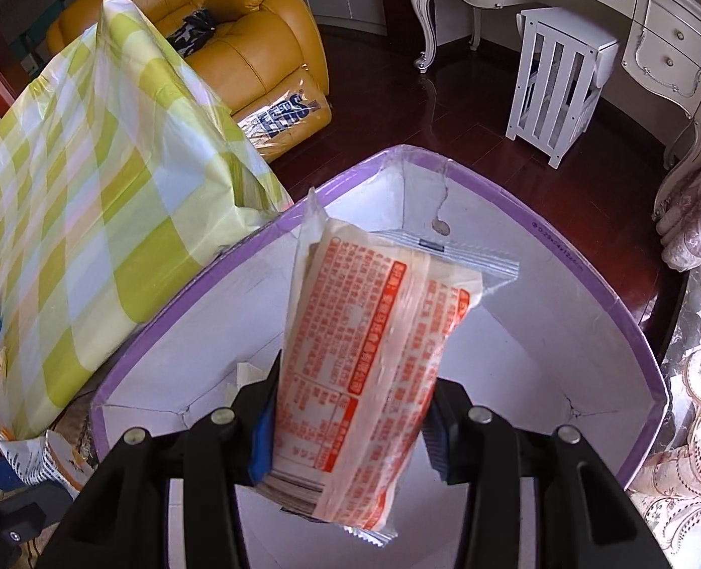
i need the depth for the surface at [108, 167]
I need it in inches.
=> 8 inches
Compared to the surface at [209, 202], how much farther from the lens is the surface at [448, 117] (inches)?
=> 33 inches
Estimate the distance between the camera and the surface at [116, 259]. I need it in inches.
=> 6 inches
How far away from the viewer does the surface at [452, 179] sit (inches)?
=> 7 inches
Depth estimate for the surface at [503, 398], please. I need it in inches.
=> 8 inches
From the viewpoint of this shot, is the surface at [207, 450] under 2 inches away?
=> no
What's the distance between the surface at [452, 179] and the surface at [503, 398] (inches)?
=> 7 inches
